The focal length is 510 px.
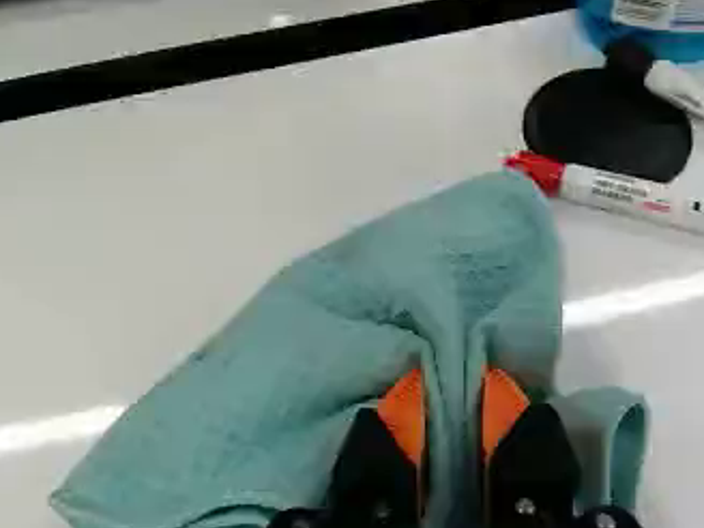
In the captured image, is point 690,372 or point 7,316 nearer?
point 690,372

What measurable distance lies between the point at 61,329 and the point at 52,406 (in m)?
0.036

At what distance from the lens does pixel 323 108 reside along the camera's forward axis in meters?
0.299

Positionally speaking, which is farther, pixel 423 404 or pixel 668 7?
pixel 668 7

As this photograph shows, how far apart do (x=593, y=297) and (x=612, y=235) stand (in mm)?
36

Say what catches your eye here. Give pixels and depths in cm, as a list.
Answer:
- red-capped marker (640,198): 22.3 cm
- green towel (288,383): 19.0 cm

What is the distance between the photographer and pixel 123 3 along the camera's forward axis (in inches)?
14.29

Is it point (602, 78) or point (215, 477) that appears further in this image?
point (602, 78)

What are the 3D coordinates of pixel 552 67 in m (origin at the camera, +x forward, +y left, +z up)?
(0.288, -0.115, 0.114)

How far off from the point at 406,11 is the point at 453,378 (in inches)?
10.02

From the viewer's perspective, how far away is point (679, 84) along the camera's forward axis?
0.803 feet

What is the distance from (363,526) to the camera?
11.2 centimetres

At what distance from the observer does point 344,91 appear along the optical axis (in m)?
0.303

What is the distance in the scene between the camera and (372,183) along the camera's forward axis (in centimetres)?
26.8

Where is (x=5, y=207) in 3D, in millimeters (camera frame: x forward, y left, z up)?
(298, 173, 27)

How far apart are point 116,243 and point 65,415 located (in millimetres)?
84

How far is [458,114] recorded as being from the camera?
28.2cm

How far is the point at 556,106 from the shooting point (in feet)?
0.886
